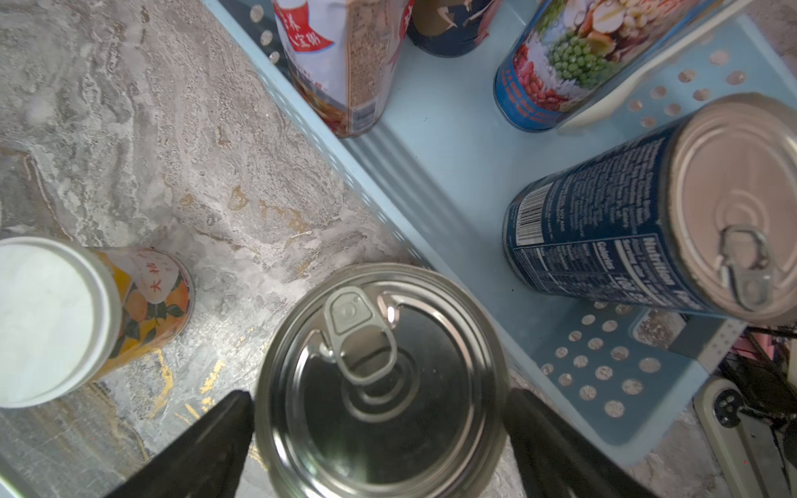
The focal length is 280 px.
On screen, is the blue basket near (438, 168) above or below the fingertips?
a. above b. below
a

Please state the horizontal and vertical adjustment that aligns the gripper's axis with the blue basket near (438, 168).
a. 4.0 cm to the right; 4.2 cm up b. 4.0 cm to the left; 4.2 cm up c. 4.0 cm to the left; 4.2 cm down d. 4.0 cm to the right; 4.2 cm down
a

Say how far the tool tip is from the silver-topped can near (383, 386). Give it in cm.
0.6 cm.

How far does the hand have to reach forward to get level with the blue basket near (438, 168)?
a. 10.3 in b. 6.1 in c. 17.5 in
b

